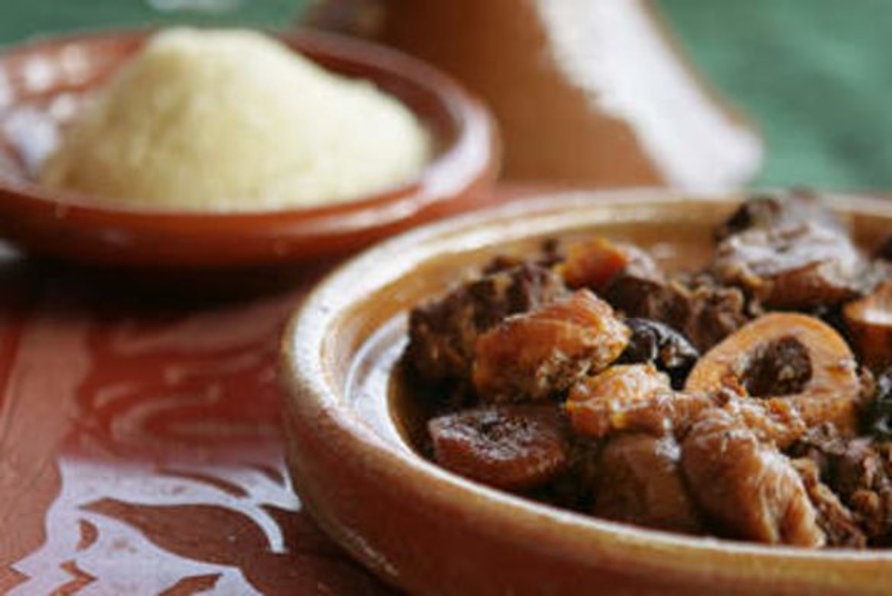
I need the length of the dried fruit @ column 547, row 349. Report lengths in cm.
3.9
How long does the food in bowl @ column 234, row 130 measure from end to end (cm)?
13.2
Let me know the depth of the food in bowl @ column 234, row 130. Report lengths in cm.
81.9
What size is the dried prune @ column 503, row 443 along its longest edge (cm)?
3.4
